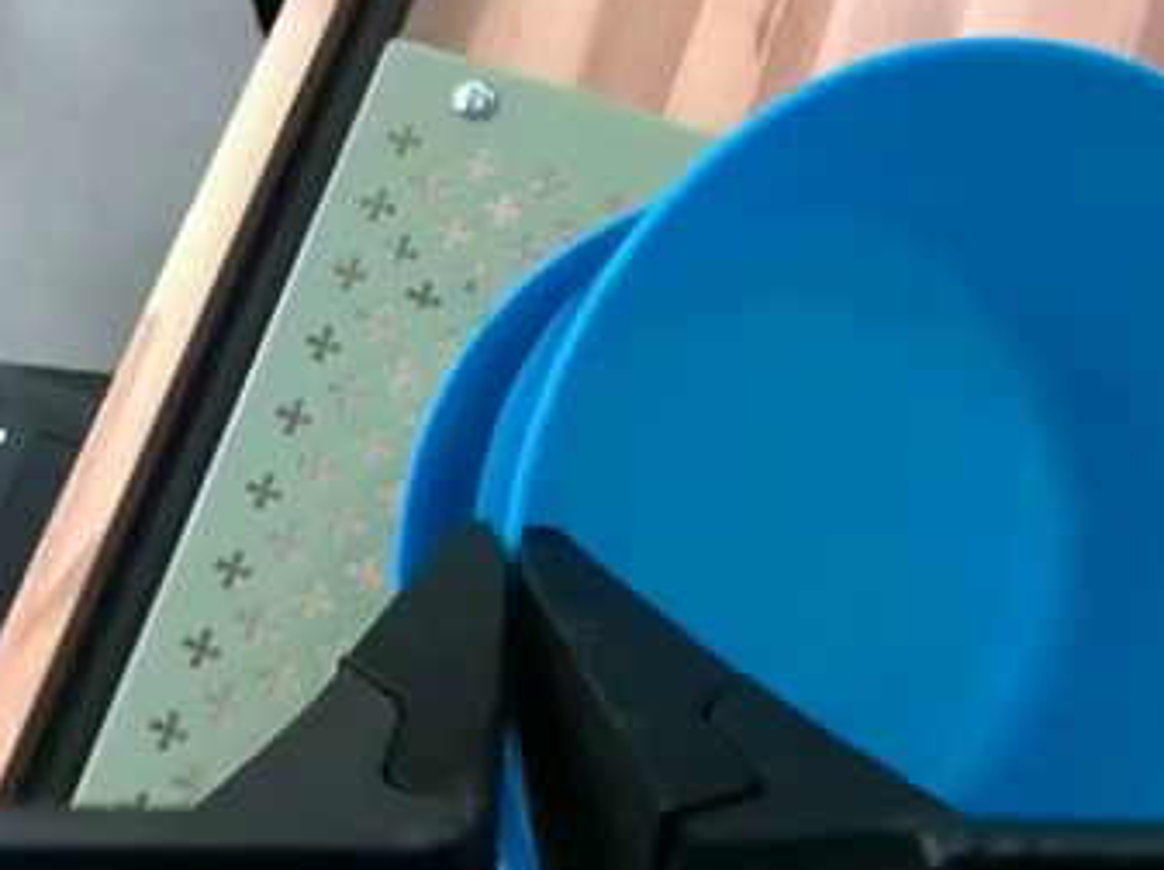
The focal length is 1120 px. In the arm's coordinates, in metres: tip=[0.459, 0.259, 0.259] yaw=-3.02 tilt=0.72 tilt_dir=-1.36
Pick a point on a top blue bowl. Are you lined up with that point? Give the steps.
Top blue bowl: pixel (1003, 419)
Spot straight below the gripper: (524, 747)
Gap right in the picture ≈ 0.067 m
Gap up in the picture ≈ 0.029 m
Picture right, in the arm's axes = (cos(yaw), sin(yaw)) = (cos(-3.02), sin(-3.02)) = (-0.993, -0.121)
Picture up, in the arm's axes = (-sin(yaw), cos(yaw)) = (0.121, -0.993)
Move = gap right × picture right + gap up × picture up = 0.067 × (-0.993, -0.121) + 0.029 × (0.121, -0.993) = (-0.063, -0.037) m
New position = tip + move = (0.459, 0.259) + (-0.063, -0.037) = (0.396, 0.222) m
Distance to move = √((-0.063)² + (-0.037)²) = 0.073 m
Lined up (within 0.02 m)? 0.073 ≥ 0.02, so no
